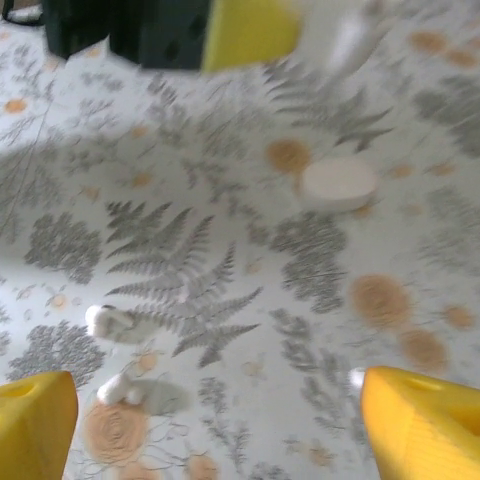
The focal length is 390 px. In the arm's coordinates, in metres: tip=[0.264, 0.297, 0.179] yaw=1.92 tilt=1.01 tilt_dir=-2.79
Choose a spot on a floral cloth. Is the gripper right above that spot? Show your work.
Floral cloth: pixel (79, 184)
Where the gripper would land: (219, 448)
Error right in the image: about -0.116 m
Error up in the image: about 0.203 m
Image right, in the arm's axes = (cos(yaw), sin(yaw)) = (cos(1.92), sin(1.92)) = (-0.342, 0.940)
Image up, in the arm's axes = (-sin(yaw), cos(yaw)) = (-0.940, -0.342)
Move = error right * image right + error up * image up = -0.116 * (-0.342, 0.940) + 0.203 * (-0.940, -0.342) = (-0.151, -0.178) m
New position = tip + move = (0.264, 0.297) + (-0.151, -0.178) = (0.113, 0.119) m
Distance to move = sqrt((-0.151)^2 + (-0.178)^2) = 0.233 m
Lined up (within 0.02 m)? 0.233 >= 0.02, so no
